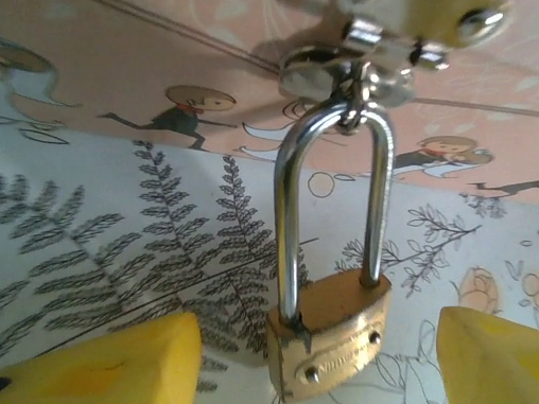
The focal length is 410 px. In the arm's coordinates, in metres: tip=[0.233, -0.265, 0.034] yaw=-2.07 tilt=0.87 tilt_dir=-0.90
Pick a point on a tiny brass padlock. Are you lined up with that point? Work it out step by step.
Tiny brass padlock: pixel (327, 343)
Spot straight below the gripper: (319, 331)
Offset right in the picture ≈ -0.001 m
Offset up in the picture ≈ -0.003 m
Picture right, in the arm's axes = (cos(yaw), sin(yaw)) = (cos(-2.07), sin(-2.07)) = (-0.479, -0.878)
Picture up, in the arm's axes = (-sin(yaw), cos(yaw)) = (0.878, -0.479)
Move = offset right × picture right + offset up × picture up = -0.001 × (-0.479, -0.878) + (-0.003) × (0.878, -0.479) = (-0.002, 0.002) m
Goal = tip + move = (0.233, -0.265) + (-0.002, 0.002) = (0.231, -0.263) m
Length of the move = √((-0.002)² + 0.002²) = 0.003 m
Lined up (within 0.02 m)? 0.003 < 0.02, so yes
